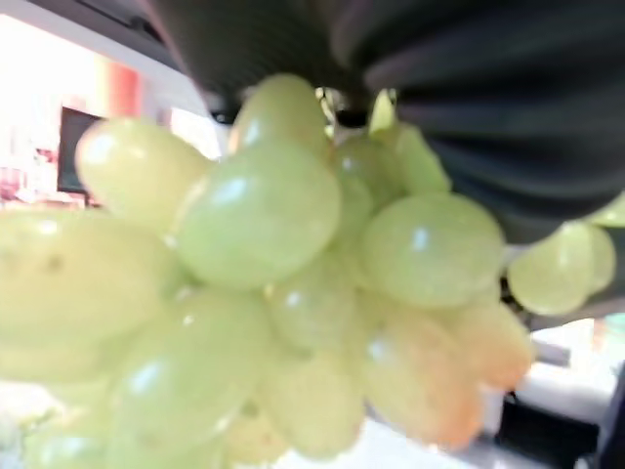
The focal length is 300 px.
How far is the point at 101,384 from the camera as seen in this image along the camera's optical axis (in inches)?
2.26

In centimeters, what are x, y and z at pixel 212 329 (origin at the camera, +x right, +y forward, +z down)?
(-2.1, 6.0, 1.5)

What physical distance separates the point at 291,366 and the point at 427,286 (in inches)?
1.40

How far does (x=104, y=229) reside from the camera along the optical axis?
4.8cm

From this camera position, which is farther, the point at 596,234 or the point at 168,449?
the point at 596,234

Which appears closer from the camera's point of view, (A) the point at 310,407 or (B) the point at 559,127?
(B) the point at 559,127

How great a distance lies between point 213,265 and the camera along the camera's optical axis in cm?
6.1

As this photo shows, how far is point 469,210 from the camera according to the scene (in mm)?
65

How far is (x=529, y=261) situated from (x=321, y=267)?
0.265 feet

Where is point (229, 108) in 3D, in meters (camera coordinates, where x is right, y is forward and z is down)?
(-0.023, 0.079, -0.037)

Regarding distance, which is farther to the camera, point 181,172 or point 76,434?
point 181,172

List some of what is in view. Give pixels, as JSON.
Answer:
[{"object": "grapes", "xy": [274, 275]}]

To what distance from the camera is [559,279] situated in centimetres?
10.6

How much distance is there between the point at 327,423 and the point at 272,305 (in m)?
0.029

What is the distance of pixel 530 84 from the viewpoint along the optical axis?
48 millimetres

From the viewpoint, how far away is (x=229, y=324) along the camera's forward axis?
6.2cm

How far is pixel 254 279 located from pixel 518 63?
59mm

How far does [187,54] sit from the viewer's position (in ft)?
0.202
